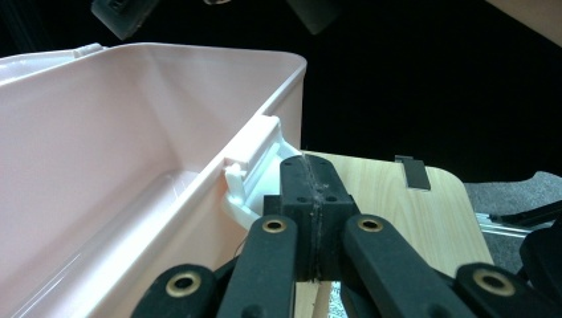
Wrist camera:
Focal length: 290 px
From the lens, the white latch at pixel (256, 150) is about 88 millimetres away.
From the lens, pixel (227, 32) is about 929 millimetres away.
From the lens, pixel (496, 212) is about 1118 millimetres away.
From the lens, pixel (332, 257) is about 80 millimetres away.
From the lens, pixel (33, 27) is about 1001 millimetres away.
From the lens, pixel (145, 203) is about 263 millimetres away.
